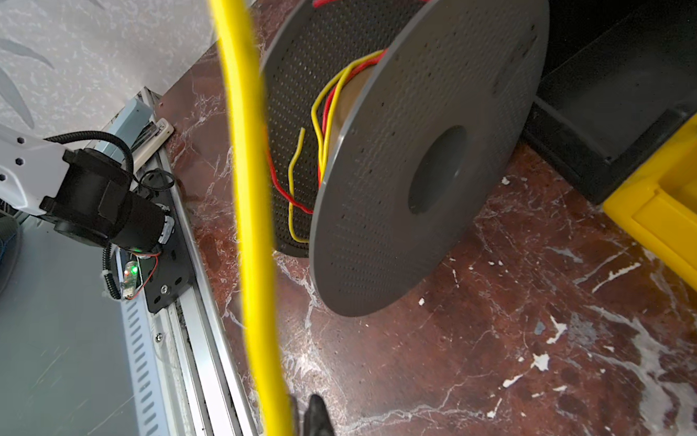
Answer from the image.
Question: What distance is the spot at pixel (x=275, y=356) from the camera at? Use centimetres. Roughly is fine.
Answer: Depth: 6 cm.

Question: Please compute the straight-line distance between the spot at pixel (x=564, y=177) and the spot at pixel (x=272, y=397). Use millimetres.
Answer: About 270 mm, straight-line.

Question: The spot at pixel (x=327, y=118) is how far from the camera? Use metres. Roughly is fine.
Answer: The spot at pixel (x=327, y=118) sits about 0.19 m away.

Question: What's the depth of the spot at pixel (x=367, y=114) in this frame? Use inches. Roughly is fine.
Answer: The spot at pixel (x=367, y=114) sits about 6 in away.

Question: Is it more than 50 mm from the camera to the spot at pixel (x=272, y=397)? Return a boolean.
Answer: true

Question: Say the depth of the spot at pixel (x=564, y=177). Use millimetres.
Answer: I'd say 272 mm.

